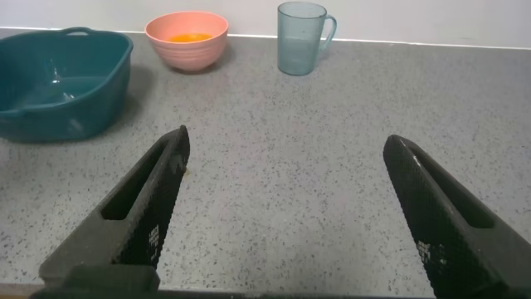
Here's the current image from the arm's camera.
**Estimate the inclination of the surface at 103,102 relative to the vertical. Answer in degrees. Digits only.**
21

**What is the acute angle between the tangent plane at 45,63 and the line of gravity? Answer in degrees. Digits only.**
22

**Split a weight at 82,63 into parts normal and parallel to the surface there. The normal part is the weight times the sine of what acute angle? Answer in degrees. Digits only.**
23

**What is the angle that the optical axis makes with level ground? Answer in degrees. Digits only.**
45

